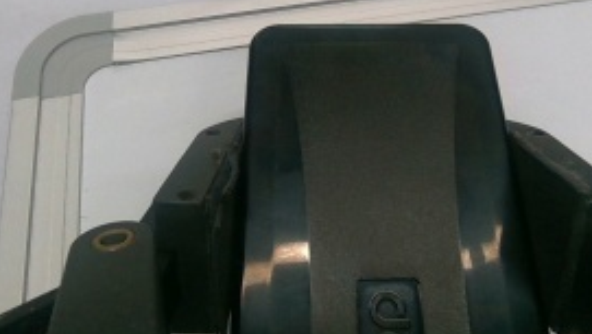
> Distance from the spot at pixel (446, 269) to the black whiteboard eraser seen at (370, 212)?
around 1.5 cm
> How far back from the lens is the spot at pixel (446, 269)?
around 7.2 cm
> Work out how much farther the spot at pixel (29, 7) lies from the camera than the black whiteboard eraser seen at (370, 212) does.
around 7.5 cm
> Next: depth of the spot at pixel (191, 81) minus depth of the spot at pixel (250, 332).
around 5.7 cm
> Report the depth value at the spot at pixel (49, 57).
around 12.9 cm
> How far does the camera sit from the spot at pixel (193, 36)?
around 13.1 cm
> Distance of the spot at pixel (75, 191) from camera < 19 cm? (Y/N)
Y
